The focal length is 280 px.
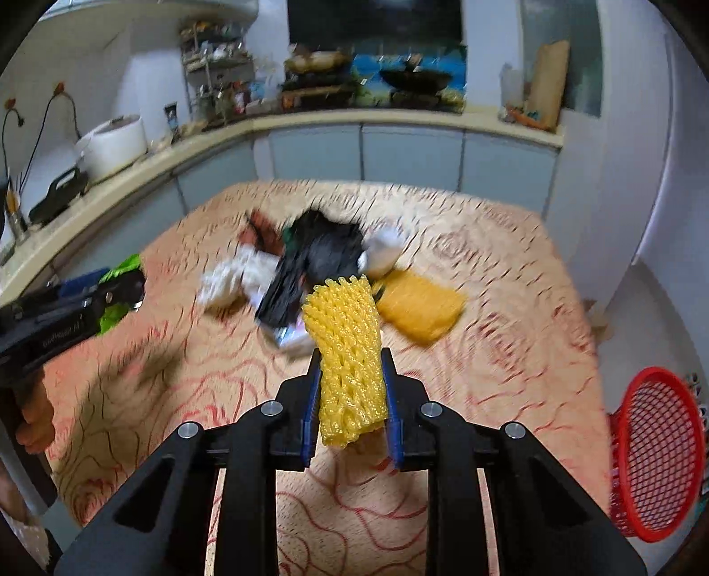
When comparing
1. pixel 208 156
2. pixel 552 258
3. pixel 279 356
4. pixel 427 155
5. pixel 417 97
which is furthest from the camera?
pixel 417 97

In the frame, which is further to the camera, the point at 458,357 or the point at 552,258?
the point at 552,258

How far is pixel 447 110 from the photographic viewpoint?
2.834 feet

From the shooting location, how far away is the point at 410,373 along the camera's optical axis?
0.20 meters

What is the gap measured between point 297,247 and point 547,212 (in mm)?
1046

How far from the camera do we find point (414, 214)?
1.290ft

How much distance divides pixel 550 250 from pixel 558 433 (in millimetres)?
270

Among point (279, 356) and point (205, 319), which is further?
point (205, 319)

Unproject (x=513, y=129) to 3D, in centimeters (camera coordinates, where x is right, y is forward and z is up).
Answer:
(55.4, 72.5, 55.3)

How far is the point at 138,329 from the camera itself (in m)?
0.24

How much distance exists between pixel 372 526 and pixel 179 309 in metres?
0.28

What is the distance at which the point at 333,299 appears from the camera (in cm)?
13.2

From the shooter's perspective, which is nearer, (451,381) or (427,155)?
(451,381)

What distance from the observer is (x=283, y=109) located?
1.12 m

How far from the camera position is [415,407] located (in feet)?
0.26

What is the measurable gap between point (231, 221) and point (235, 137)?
0.65 m

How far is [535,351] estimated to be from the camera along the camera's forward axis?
20.2 cm

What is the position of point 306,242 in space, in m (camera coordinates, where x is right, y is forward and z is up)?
(-0.045, 0.258, 0.043)

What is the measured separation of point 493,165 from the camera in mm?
833

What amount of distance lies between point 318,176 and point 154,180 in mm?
623

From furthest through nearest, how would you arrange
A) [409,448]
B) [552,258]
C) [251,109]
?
[251,109], [552,258], [409,448]

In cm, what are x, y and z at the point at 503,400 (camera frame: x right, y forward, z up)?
(11.3, 17.3, -8.4)

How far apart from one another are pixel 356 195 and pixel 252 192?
0.22 meters
